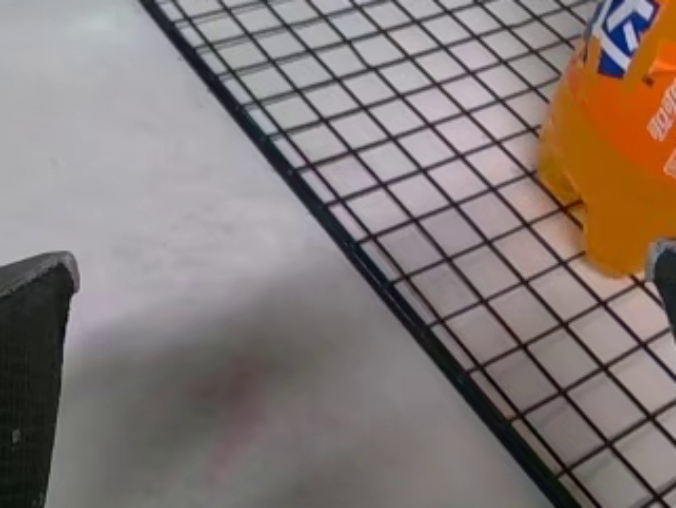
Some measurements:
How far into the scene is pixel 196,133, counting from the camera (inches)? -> It's 8.0 inches away.
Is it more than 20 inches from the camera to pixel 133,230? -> Nope.
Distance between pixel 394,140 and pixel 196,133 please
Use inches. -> 2.0 inches
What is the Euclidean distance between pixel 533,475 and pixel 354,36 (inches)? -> The distance is about 5.4 inches.
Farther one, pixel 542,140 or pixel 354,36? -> That's pixel 354,36.
